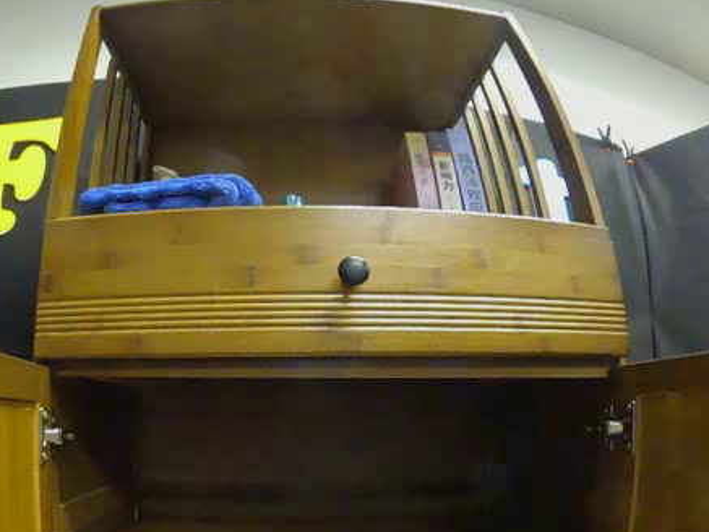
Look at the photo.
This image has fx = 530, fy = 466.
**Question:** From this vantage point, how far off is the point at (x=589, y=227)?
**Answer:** 0.514 metres

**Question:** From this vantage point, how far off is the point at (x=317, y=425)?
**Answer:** 0.763 metres

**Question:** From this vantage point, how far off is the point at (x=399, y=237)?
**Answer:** 0.477 metres

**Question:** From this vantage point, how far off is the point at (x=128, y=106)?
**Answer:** 0.766 metres

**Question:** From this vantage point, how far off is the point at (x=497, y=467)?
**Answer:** 0.769 metres

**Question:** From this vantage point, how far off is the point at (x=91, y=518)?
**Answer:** 0.456 metres

